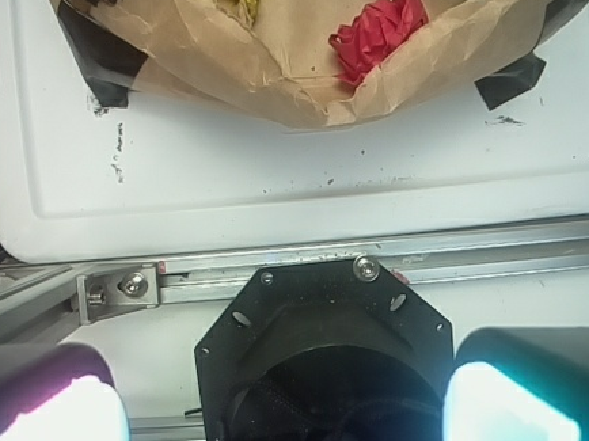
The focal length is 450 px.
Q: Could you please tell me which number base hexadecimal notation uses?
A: Base 16
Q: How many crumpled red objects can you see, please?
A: Just one
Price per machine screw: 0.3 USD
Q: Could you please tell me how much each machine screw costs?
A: Each machine screw costs 0.3 USD.
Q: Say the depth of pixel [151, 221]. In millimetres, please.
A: 262 millimeters
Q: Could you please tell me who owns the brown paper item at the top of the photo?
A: I'm sorry, but the photo doesn't show who owns it.
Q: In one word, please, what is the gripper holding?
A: Nothing
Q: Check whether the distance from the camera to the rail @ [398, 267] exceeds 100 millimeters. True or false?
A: True
